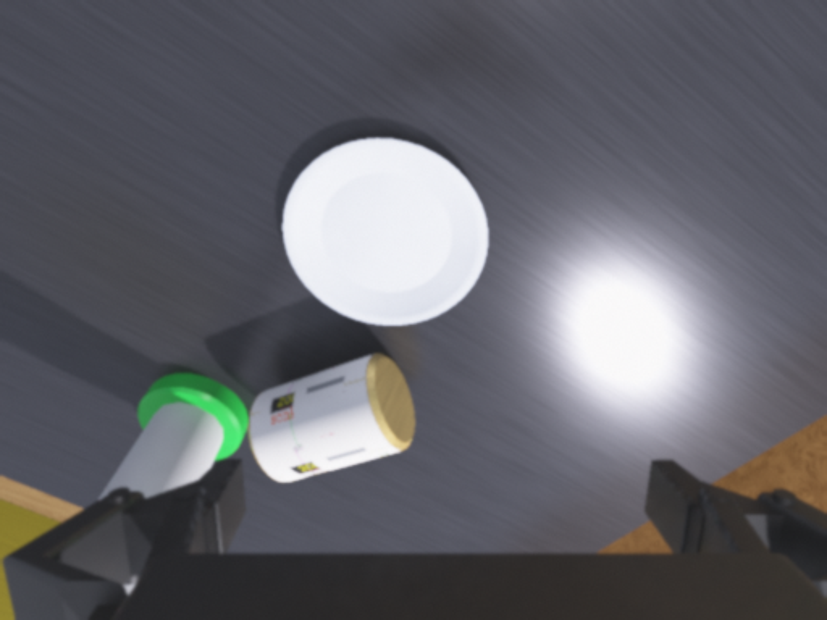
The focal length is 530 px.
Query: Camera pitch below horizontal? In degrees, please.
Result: approx. 56°
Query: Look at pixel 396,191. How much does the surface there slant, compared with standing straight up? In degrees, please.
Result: approx. 90°
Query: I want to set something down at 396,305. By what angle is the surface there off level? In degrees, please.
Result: approx. 23°
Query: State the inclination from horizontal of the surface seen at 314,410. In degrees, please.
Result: approx. 54°
